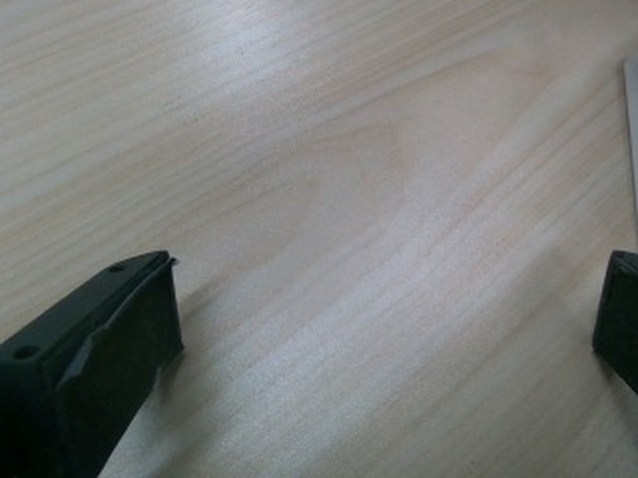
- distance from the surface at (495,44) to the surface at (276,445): 139 mm
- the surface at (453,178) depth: 120 mm
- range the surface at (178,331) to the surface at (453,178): 82 mm
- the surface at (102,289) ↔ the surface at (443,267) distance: 76 mm
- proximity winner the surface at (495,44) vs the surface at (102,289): the surface at (102,289)
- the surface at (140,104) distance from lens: 137 mm
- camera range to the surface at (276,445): 92 mm
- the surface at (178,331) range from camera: 100 mm
